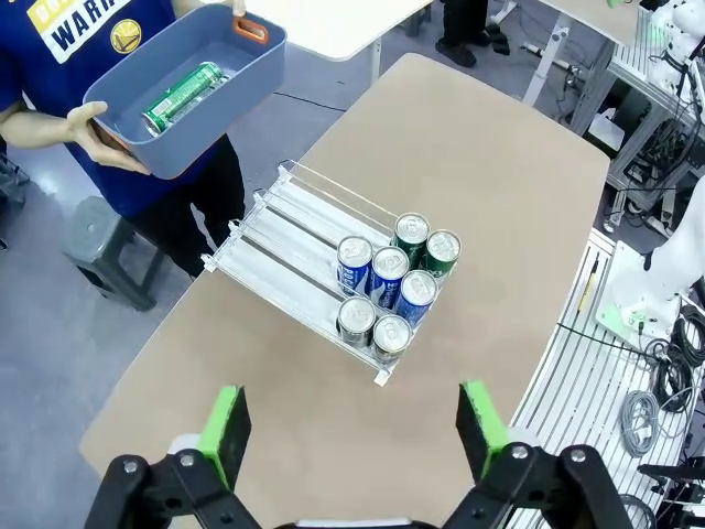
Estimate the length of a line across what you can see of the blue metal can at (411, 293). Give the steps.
True size ≈ 4.6 cm
Opposite edges: (401, 287), (430, 306)
Size in pixels = √((430 - 401)² + (306 - 287)²) = 35 px
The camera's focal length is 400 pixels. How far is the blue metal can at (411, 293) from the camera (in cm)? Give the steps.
Distance from the camera = focal length × true size / size in pixels = 400 × 4.6 / 35 = 52.6 cm
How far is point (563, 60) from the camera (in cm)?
233.0
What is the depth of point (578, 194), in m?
0.775
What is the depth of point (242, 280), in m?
0.680
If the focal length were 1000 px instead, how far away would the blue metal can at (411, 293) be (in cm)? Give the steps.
Distance from the camera = focal length × true size / size in pixels = 1000 × 4.6 / 35 = 131.4 cm
